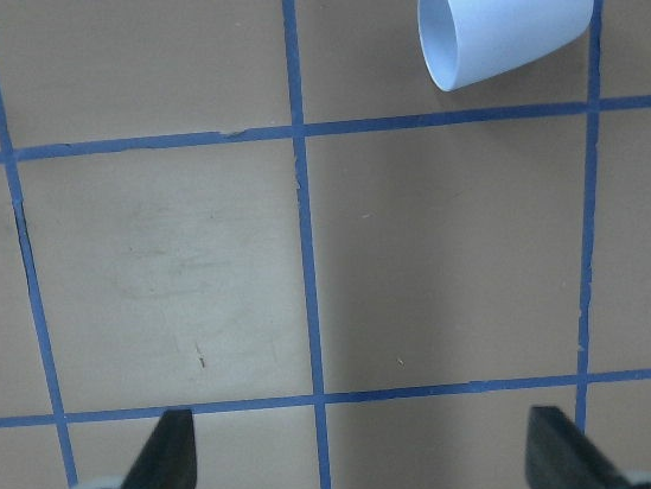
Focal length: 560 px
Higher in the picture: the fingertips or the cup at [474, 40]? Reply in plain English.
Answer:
The cup at [474, 40] is higher in the picture.
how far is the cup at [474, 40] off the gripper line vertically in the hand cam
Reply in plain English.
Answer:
The vertical component of the cup at [474, 40]'s offset from the gripper axis, in the wrist image, is 15.2 cm up.
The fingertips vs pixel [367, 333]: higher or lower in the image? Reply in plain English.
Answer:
In the image, the fingertips appear lower than pixel [367, 333].
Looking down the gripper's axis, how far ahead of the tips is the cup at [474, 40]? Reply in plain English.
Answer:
The cup at [474, 40] lies ahead of the gripper tips, along the gripper axis, by 24.5 cm.
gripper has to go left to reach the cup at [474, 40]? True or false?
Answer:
False.
